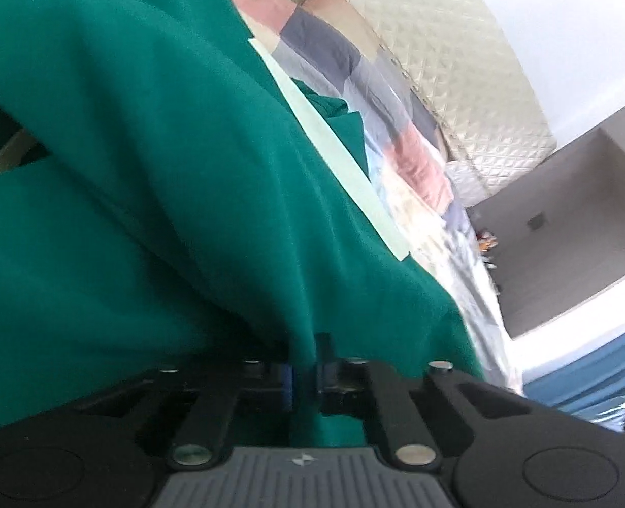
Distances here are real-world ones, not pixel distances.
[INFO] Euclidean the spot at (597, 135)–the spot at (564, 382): 4.5 feet.
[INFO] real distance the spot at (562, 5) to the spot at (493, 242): 3.5 feet.
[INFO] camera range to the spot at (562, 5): 2.9 feet.
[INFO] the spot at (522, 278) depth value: 5.1 feet.
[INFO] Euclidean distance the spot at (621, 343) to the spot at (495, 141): 4.9 feet.
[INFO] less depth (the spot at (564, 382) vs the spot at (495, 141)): The spot at (495, 141).
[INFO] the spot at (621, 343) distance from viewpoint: 5.2 feet.
